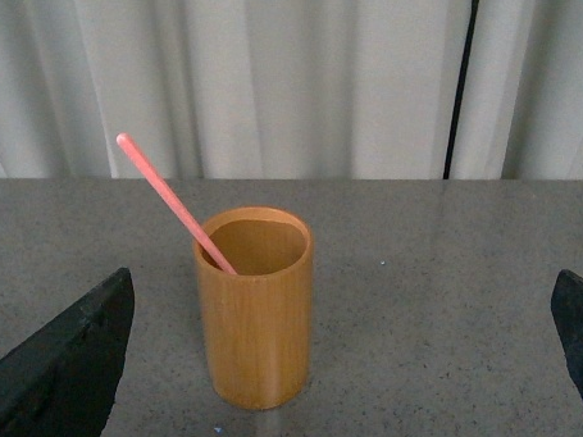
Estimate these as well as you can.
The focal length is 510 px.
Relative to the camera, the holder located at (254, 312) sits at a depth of 32.4 centimeters.
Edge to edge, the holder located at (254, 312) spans 7.5 centimeters.
